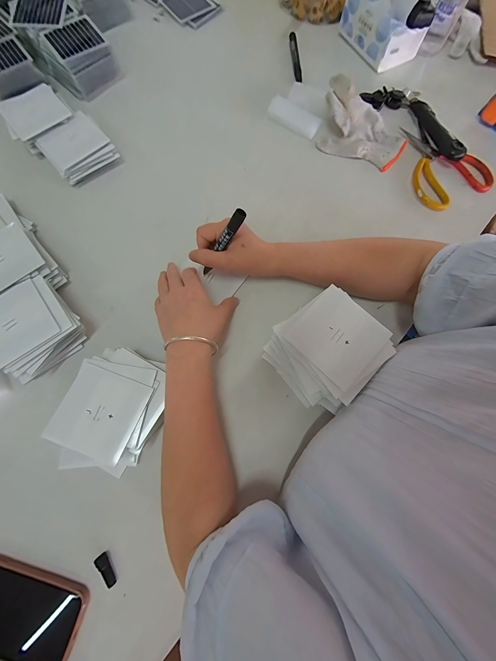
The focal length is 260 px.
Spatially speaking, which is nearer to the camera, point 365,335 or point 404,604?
point 404,604

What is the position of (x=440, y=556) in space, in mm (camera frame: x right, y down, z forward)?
(111, 131, 148)

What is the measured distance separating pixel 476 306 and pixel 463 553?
22.5 cm

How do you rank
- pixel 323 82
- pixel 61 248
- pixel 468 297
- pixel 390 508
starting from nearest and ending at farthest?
pixel 390 508 < pixel 468 297 < pixel 61 248 < pixel 323 82

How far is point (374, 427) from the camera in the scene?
0.800 feet

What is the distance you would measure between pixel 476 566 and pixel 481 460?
0.063 metres

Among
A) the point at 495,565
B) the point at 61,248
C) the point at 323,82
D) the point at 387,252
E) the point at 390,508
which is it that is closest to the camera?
the point at 495,565

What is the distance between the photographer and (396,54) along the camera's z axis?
491 millimetres

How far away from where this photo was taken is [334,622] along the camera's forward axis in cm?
15.7

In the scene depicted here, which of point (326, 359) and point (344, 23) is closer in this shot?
point (326, 359)

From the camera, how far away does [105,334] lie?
0.364m

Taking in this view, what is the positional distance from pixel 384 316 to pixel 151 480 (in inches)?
15.44

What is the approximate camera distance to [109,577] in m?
0.292

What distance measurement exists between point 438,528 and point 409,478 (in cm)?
3.6

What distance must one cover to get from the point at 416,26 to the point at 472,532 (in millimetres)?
746

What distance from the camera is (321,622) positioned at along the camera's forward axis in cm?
15.9

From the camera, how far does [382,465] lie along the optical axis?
0.691 feet

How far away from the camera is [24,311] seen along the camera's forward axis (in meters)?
0.327

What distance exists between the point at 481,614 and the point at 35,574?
41.4 cm

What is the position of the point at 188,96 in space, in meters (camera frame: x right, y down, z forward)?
(-0.126, -0.495, 0.542)

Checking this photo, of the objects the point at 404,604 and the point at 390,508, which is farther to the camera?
the point at 390,508

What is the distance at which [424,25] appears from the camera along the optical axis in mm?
460

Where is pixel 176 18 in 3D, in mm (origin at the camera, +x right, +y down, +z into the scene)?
(-147, -643, 529)
